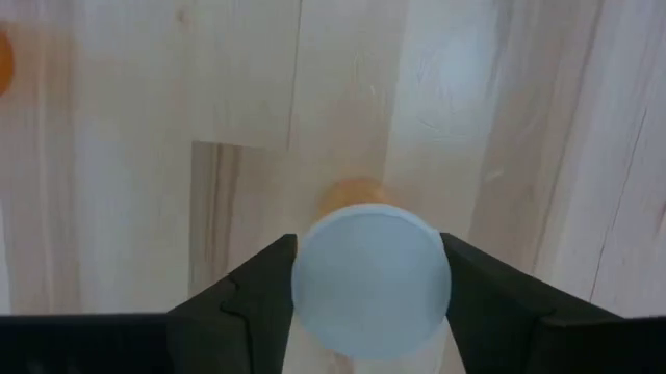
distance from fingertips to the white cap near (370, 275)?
0.5 inches
